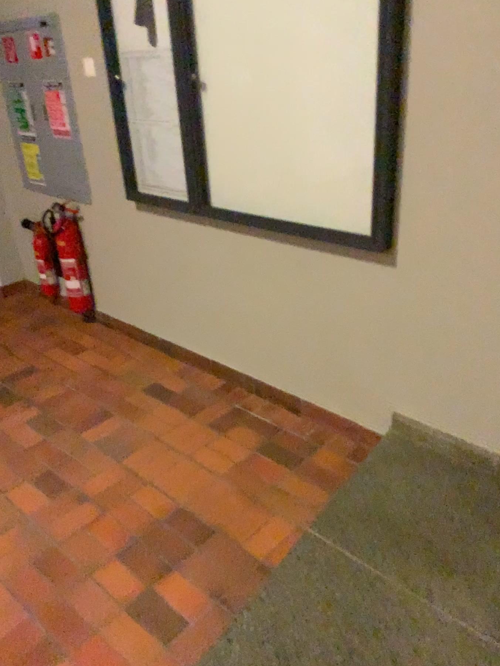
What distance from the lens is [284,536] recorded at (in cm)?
203

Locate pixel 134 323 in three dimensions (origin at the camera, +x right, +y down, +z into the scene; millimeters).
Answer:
(-682, -56, 3443)

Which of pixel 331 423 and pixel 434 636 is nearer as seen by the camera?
pixel 434 636

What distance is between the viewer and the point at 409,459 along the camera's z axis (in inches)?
84.0

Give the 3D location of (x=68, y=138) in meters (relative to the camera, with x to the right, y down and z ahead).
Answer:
(-1.02, -1.10, 3.25)

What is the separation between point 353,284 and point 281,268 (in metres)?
0.36

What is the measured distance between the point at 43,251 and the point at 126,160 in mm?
1138

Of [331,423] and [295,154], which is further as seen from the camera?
[331,423]

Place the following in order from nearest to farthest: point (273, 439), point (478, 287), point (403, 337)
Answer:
1. point (478, 287)
2. point (403, 337)
3. point (273, 439)

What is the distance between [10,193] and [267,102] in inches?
98.1

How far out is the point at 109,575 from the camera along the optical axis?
75.7 inches

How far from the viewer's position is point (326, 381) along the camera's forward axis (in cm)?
250

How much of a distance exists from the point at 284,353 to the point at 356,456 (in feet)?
1.79

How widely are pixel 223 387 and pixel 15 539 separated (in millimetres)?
1198

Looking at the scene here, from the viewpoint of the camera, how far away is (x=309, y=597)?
5.33 feet

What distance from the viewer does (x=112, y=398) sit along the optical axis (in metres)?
2.92

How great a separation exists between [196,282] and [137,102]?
88 centimetres

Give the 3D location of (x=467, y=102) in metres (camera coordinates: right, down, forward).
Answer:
(0.62, -0.66, 1.66)

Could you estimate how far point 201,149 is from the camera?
97.7 inches

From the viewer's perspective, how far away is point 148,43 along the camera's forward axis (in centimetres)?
249

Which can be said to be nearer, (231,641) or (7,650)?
(231,641)

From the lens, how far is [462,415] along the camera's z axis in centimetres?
207

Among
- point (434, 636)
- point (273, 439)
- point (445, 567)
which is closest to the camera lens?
point (434, 636)
